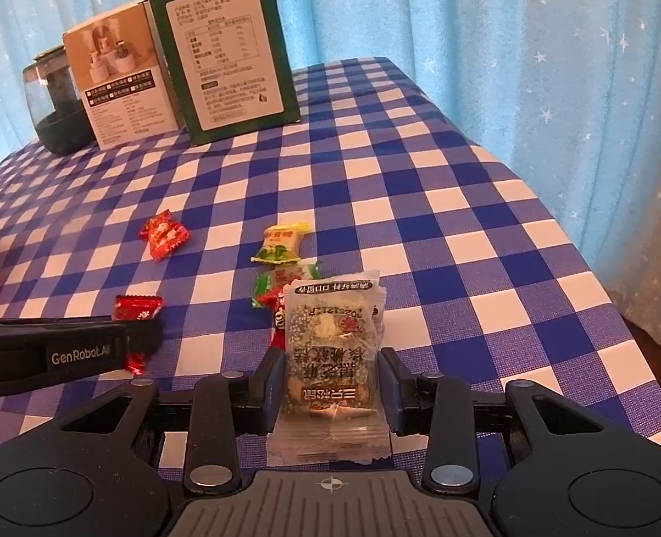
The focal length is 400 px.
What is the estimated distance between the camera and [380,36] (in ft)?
2.013

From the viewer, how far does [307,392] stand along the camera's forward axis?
0.137 meters

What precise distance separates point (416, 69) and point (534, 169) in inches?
11.90

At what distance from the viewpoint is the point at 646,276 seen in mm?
881

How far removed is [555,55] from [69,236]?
76.0 cm

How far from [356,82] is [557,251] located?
39.0cm

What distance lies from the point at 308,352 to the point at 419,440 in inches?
2.38

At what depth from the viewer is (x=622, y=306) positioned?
3.218ft

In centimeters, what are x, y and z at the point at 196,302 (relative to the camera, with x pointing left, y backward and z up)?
(8.6, -25.5, -2.2)

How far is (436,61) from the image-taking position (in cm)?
66.5

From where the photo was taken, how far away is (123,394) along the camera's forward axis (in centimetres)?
8.2

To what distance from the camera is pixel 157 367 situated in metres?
0.220

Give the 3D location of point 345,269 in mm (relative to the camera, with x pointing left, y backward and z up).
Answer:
(-9, -257, 0)

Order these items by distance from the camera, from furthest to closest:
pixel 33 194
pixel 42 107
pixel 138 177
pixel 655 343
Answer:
pixel 655 343 → pixel 42 107 → pixel 33 194 → pixel 138 177

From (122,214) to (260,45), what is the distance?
217 mm

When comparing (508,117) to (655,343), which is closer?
(508,117)

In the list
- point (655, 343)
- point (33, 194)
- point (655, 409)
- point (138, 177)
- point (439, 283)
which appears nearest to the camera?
point (655, 409)

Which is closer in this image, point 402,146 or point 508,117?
point 402,146

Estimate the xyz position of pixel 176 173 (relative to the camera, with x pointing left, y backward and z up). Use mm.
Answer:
(157, -390, 96)

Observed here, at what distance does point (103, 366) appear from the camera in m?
0.150

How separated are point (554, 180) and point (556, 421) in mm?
787

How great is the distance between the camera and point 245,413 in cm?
8.9
